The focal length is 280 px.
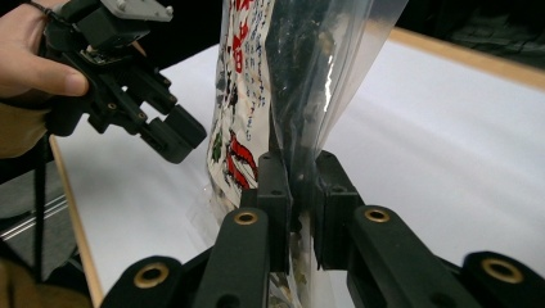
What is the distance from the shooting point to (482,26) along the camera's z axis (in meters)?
1.735

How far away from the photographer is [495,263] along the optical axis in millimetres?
56

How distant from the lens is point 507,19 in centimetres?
173.1

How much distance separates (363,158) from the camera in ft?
0.986

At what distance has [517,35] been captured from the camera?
5.325 ft

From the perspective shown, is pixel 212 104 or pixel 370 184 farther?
pixel 212 104

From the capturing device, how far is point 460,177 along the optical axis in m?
0.267

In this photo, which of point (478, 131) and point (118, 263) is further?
point (478, 131)

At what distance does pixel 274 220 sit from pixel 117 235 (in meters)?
0.264

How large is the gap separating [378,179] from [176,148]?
0.640 feet

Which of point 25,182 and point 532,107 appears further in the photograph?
point 25,182

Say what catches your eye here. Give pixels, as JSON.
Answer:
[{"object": "bag", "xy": [302, 77]}]

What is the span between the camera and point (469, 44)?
162.4 cm

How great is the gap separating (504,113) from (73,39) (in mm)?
432

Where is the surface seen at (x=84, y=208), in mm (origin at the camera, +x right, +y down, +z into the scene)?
(-211, 61, 311)

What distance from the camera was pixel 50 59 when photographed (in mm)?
207

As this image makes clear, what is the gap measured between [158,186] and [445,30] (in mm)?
1843

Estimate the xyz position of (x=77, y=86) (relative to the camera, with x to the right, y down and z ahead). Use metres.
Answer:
(-0.140, -0.049, 0.201)
